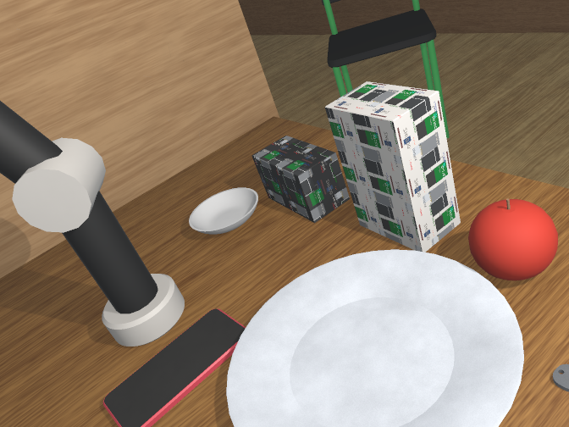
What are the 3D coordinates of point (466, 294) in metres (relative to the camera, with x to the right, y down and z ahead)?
(0.162, 0.072, 0.448)

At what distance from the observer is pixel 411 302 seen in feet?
1.557

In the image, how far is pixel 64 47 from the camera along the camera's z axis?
0.757 m

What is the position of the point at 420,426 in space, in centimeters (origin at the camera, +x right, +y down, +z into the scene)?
(10.0, 15.6, 36.9)

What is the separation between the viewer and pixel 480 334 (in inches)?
16.20

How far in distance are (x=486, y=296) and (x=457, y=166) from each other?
9.97 inches

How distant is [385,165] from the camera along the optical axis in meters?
0.496

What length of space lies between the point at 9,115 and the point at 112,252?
0.507 ft

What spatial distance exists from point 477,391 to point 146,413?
0.287 meters

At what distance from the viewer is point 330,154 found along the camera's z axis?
624mm

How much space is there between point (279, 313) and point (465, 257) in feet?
0.637

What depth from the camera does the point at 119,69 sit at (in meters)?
0.809

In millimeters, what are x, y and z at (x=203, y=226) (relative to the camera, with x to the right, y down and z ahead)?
(-112, 18, 710)

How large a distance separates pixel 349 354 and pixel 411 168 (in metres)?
0.183

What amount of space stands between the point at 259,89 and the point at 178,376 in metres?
0.612

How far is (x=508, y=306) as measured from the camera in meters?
0.415

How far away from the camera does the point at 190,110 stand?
0.894m

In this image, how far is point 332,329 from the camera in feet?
1.573
